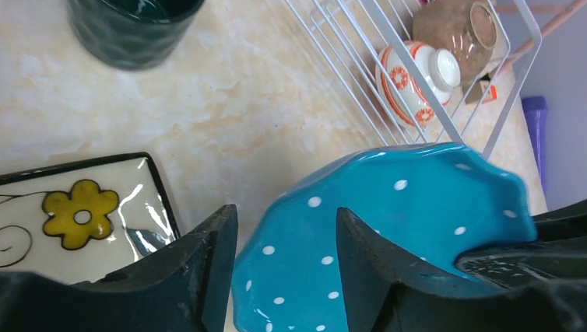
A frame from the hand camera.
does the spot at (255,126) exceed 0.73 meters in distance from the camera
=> No.
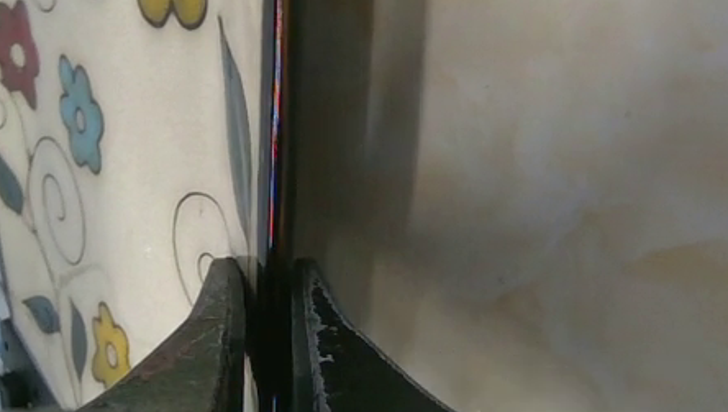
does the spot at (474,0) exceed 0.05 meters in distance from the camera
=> Yes.
